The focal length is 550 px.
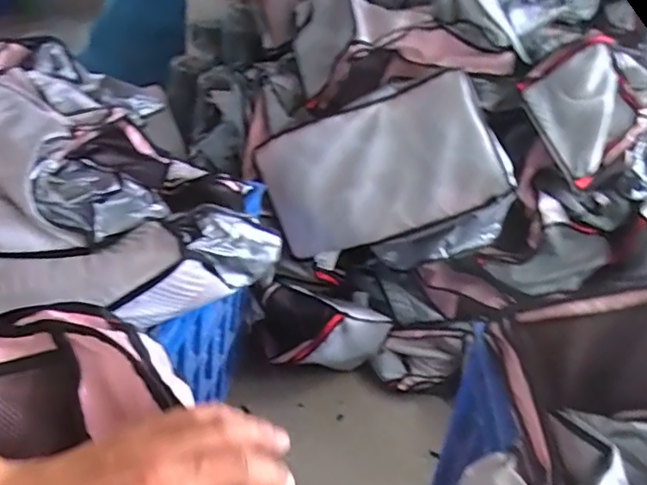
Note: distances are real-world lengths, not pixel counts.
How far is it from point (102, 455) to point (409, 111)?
3.988ft

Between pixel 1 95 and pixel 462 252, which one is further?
pixel 462 252

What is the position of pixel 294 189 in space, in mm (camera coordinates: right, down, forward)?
(-73, -134, 1391)

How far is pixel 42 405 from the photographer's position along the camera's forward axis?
1.279ft

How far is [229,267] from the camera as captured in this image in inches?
31.50

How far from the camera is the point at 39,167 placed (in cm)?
78.2

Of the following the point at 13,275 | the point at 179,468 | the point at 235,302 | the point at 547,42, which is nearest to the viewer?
the point at 179,468

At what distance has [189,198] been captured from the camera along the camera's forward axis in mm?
1147

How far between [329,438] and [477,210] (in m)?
0.64

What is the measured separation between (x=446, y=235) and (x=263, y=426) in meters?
0.98

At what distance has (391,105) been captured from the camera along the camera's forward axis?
141.7cm

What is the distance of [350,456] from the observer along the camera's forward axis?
1263 mm

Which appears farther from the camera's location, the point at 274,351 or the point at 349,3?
the point at 349,3

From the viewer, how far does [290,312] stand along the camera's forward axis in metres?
1.30

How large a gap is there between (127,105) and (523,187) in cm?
99.2

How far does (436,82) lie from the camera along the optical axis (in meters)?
1.39

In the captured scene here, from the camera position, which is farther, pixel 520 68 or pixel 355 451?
pixel 520 68

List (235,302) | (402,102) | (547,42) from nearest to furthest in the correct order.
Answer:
(235,302) < (402,102) < (547,42)

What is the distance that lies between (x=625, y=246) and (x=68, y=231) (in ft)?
4.03

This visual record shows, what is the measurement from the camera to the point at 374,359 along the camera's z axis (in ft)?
4.84

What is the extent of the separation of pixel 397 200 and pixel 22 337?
103.1 cm

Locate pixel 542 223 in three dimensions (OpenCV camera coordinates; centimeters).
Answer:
(54.1, -4.8, 135.9)

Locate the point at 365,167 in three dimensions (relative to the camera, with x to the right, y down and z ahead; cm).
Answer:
(10.2, -18.4, 134.6)
